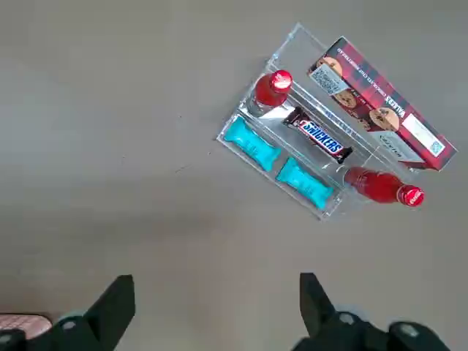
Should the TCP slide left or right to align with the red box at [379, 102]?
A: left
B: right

B

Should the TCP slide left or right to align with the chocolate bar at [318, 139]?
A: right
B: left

A

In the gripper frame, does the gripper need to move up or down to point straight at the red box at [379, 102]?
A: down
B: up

B

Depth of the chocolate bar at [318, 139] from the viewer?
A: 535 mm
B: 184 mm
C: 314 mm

A

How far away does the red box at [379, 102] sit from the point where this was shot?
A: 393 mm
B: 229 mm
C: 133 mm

A

